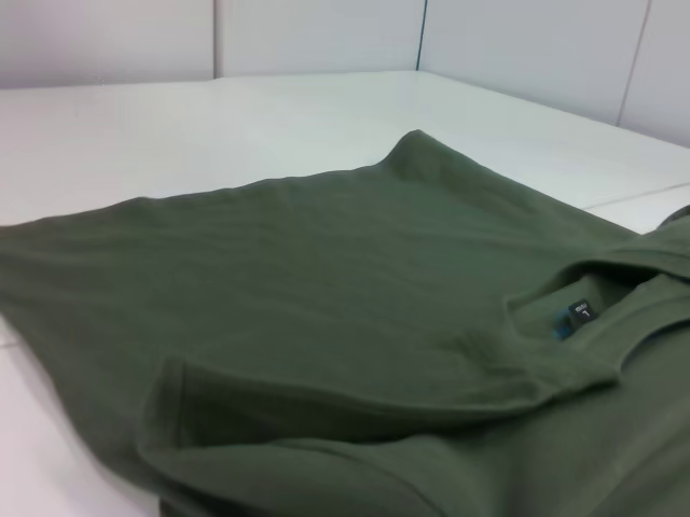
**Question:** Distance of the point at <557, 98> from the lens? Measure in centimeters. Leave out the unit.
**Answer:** 100.3

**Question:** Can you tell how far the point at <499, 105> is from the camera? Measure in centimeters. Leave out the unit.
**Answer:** 99.1

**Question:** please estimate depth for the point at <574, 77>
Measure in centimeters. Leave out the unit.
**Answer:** 97.5

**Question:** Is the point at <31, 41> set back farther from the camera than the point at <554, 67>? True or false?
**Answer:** False.

